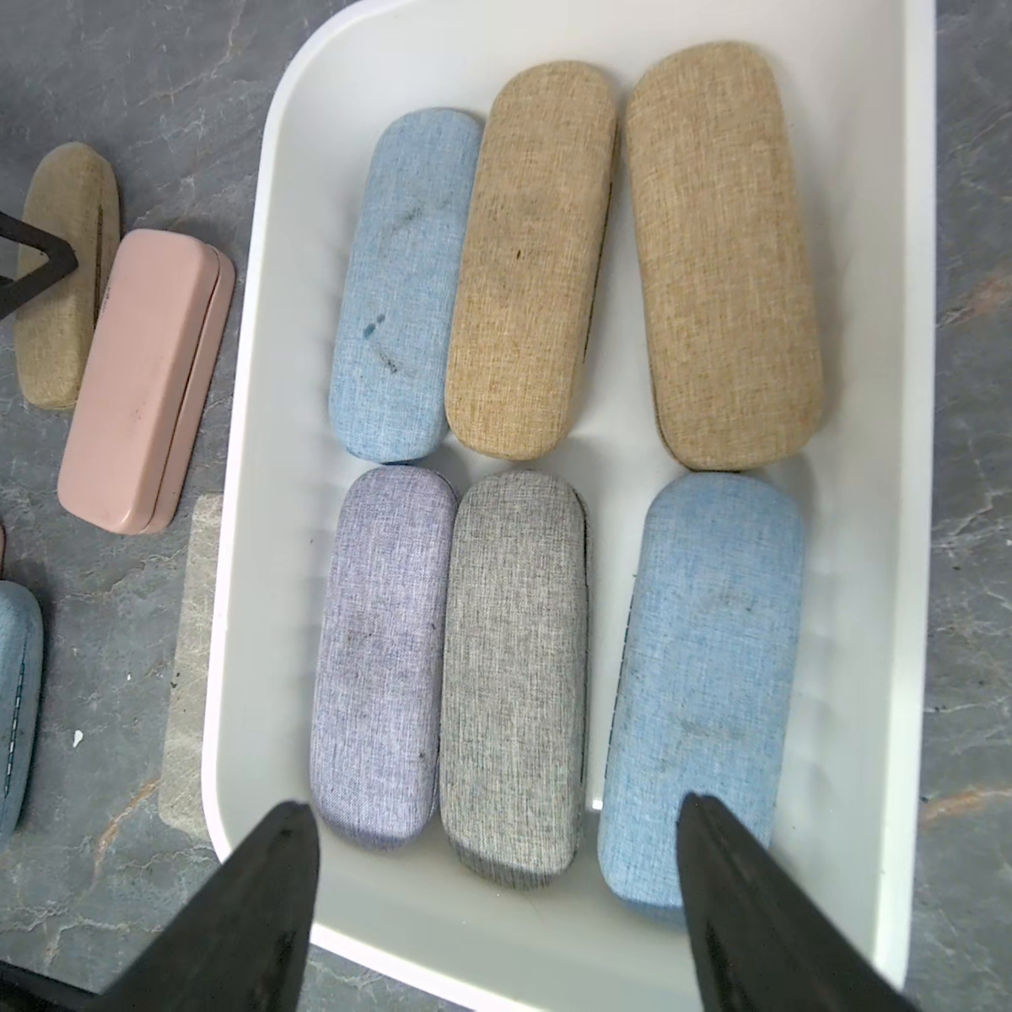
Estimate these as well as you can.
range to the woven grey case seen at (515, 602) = 0.23 metres.
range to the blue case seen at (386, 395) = 0.26 metres.
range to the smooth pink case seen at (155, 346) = 0.32 metres.
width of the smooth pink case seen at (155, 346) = 0.07 metres.
